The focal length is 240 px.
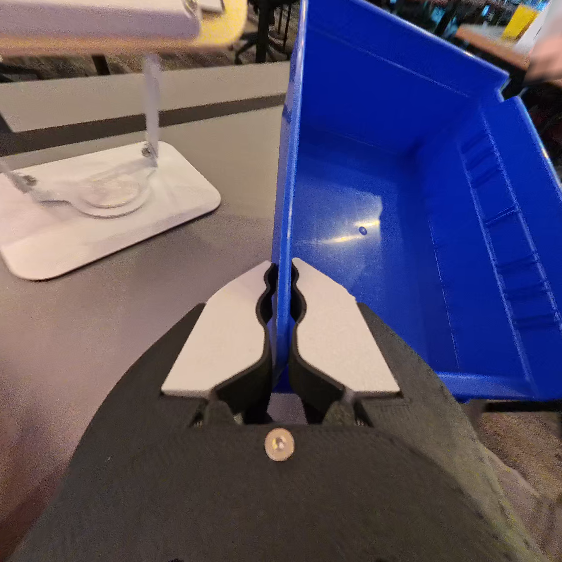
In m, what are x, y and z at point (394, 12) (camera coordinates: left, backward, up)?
(-1.072, -2.234, 2.542)

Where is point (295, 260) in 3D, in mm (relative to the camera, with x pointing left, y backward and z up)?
(-8, -121, 10)

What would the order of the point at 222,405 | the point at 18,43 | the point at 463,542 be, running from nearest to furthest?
the point at 463,542 → the point at 222,405 → the point at 18,43

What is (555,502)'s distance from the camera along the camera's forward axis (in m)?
0.24

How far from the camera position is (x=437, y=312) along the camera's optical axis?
0.758ft

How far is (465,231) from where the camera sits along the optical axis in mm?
231

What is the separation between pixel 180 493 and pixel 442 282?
0.28 metres

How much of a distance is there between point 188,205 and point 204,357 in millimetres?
279

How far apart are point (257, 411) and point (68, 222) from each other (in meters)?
0.28

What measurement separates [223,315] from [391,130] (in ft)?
1.02

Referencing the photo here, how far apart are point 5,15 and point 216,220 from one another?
0.655 ft

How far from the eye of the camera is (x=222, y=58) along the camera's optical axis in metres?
2.32

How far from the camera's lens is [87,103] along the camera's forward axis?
0.38 metres

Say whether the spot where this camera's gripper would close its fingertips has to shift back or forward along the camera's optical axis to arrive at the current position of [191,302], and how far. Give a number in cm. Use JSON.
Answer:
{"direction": "forward", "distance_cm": 9.8}

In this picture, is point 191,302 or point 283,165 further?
point 191,302

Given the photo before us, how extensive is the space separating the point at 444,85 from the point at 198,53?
3.00 metres

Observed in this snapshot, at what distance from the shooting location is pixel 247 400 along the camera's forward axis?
0.07m

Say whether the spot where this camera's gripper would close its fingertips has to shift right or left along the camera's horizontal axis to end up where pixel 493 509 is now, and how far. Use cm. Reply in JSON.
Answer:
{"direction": "right", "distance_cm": 3.9}

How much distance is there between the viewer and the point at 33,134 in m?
0.32

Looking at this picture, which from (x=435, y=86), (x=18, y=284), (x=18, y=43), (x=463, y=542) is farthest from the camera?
(x=435, y=86)

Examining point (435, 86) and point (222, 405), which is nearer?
point (222, 405)

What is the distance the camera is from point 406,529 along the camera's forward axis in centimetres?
3.9

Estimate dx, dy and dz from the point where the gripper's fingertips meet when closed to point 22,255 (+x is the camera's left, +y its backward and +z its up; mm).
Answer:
(250, -86, 14)

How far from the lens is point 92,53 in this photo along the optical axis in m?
0.17

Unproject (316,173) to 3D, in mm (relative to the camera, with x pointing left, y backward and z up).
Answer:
(-38, -253, 115)

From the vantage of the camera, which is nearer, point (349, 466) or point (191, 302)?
point (349, 466)

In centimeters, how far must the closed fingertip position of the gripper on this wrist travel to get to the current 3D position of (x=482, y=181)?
22.7
